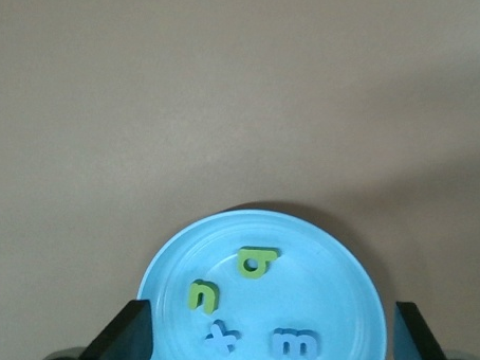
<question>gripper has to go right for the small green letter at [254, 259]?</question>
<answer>no</answer>
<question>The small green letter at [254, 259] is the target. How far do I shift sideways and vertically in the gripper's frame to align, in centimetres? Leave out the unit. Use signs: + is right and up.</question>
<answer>[-2.6, -2.6]</answer>
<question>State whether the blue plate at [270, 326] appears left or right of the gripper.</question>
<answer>left</answer>
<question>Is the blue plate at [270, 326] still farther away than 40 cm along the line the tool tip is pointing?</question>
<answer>no</answer>
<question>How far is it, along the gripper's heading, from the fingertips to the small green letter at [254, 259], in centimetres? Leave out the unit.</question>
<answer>17.0</answer>
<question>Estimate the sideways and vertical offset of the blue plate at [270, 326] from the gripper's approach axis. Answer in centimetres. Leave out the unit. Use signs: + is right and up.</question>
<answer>[-1.4, -8.4]</answer>
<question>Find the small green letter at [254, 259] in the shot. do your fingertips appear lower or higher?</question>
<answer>lower</answer>
